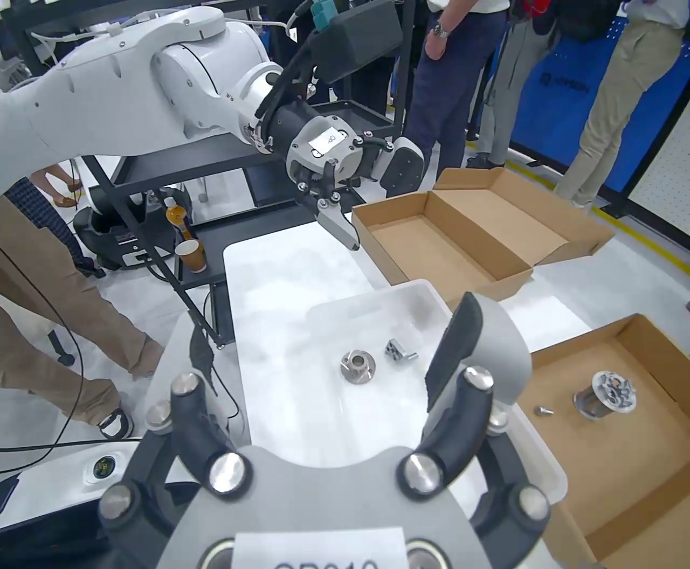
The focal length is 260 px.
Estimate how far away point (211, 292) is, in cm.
130.3
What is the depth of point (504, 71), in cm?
138.9
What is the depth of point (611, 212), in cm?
161.6
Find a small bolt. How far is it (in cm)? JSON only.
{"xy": [543, 410], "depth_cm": 35.1}
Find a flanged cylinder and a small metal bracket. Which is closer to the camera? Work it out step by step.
Flanged cylinder: at (602, 396), depth: about 31.1 cm
Small metal bracket: at (400, 351), depth: about 40.3 cm
Comparison: 31.1 < 40.3
Closer: flanged cylinder
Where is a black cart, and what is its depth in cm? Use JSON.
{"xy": [178, 160], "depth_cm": 68.9}
